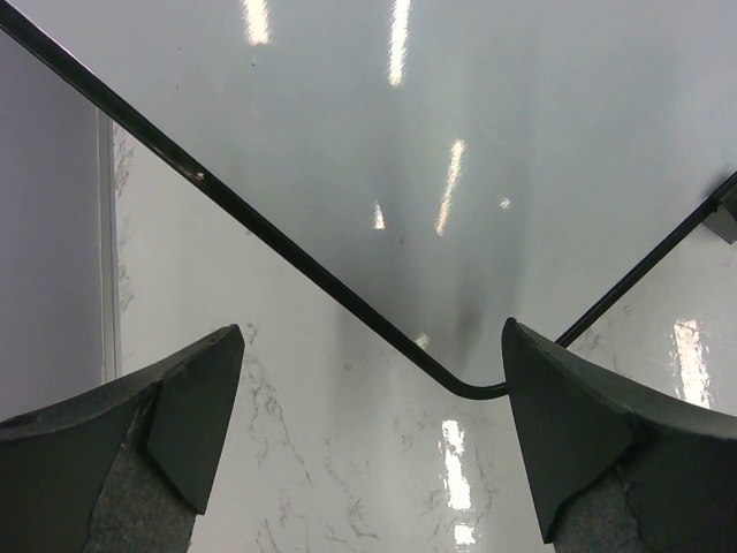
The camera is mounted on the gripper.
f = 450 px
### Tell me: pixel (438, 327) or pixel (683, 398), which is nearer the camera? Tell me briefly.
Pretty sure it's pixel (438, 327).

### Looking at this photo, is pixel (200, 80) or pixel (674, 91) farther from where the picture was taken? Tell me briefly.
Pixel (674, 91) is further.

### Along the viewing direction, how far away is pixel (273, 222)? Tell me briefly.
The depth is 5.4 inches.

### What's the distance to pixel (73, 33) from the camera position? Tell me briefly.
4.4 inches or so.

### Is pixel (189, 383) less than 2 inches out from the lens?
No

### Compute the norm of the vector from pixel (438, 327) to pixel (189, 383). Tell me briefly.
About 3.5 inches.

